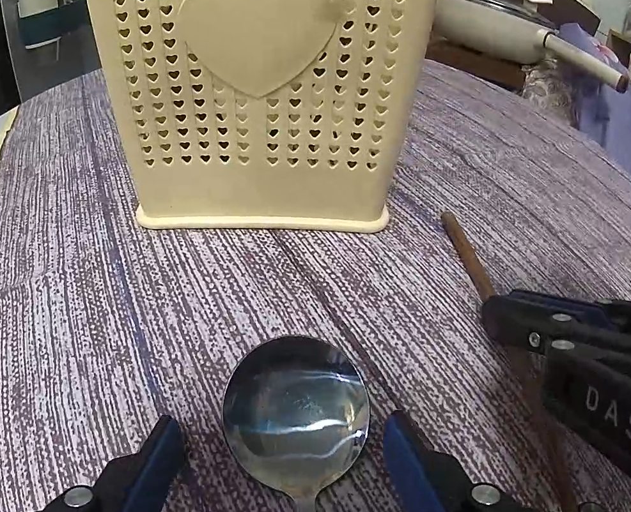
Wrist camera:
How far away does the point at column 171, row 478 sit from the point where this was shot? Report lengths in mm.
roughly 91 millimeters
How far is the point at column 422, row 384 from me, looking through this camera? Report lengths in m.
roughly 0.136 meters
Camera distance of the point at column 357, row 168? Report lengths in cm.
roughly 17.5 centimeters
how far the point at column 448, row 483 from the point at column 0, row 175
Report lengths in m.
roughly 0.339 meters
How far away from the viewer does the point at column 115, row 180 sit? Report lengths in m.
roughly 0.223 meters
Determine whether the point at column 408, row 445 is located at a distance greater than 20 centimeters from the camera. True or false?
false
